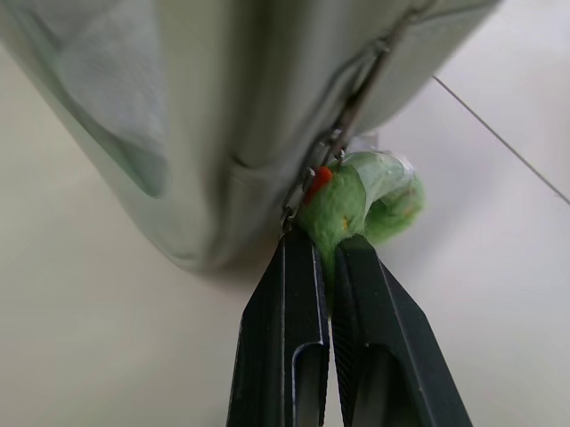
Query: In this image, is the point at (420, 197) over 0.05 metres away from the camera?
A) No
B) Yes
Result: B
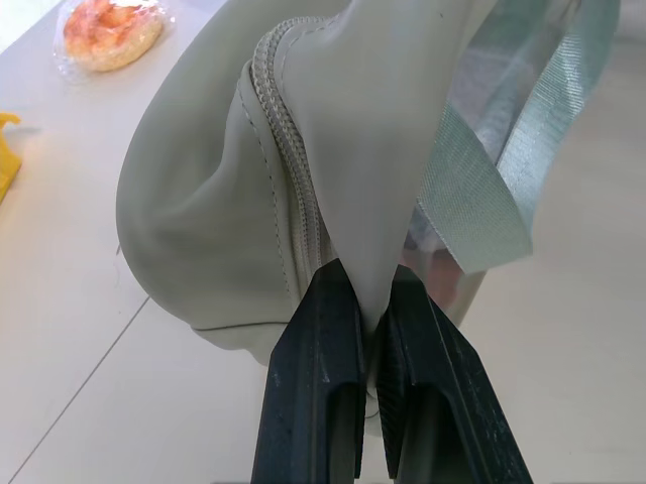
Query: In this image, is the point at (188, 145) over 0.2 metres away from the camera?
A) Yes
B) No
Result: B
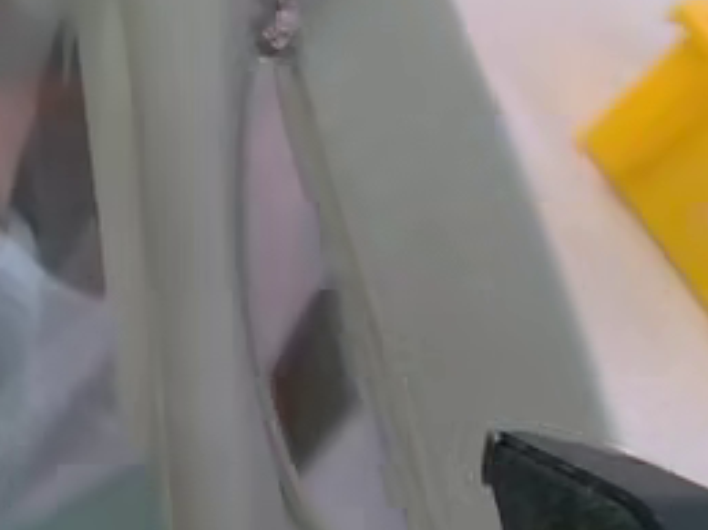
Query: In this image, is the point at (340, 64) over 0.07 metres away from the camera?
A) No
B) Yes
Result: B
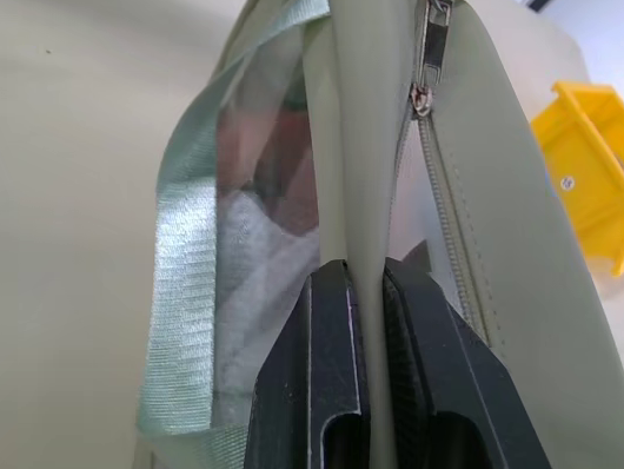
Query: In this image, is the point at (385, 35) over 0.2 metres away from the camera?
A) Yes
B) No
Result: B
